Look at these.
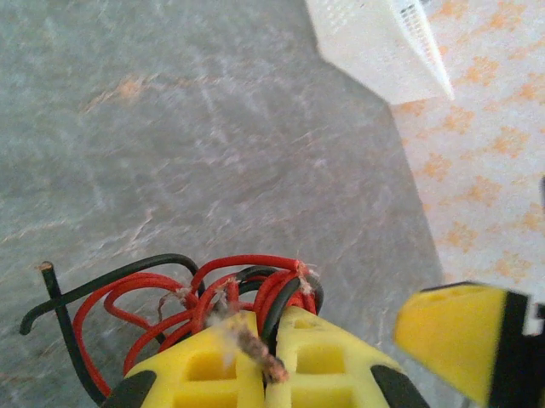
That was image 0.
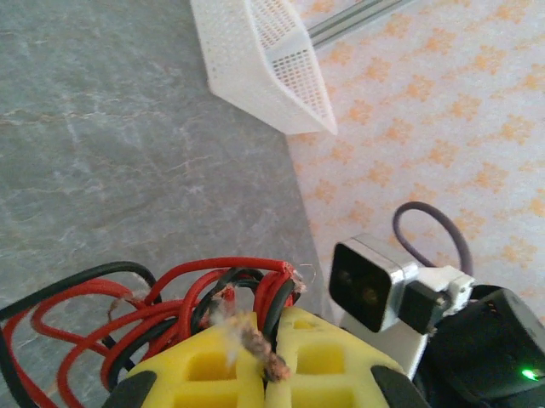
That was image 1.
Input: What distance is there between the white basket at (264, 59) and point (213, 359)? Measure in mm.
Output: The white basket at (264, 59) and point (213, 359) sit about 390 millimeters from each other.
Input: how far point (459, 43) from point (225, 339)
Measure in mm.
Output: From point (459, 43) to point (225, 339) it is 760 millimeters.
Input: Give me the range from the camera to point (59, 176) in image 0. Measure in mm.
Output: From the lens, point (59, 176) in image 0 is about 147 millimeters away.
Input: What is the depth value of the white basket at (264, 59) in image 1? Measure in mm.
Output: The white basket at (264, 59) in image 1 is at a depth of 402 millimeters.
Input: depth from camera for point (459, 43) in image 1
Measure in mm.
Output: In camera coordinates, point (459, 43) in image 1 has a depth of 639 millimeters.
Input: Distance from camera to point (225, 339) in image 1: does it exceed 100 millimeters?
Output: No.
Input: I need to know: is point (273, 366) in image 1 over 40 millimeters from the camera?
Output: Yes.
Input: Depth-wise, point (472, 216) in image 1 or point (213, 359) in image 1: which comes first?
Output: Weighing point (472, 216) in image 1 against point (213, 359) in image 1 for camera distance, the nearer is point (213, 359) in image 1.
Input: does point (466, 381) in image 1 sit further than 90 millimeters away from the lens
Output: Yes.
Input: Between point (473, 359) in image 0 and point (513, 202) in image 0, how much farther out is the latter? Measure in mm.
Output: Measured from the camera, point (513, 202) in image 0 sits behind point (473, 359) in image 0 by 425 millimeters.
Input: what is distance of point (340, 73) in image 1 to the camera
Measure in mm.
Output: Point (340, 73) in image 1 is at a depth of 741 millimeters.
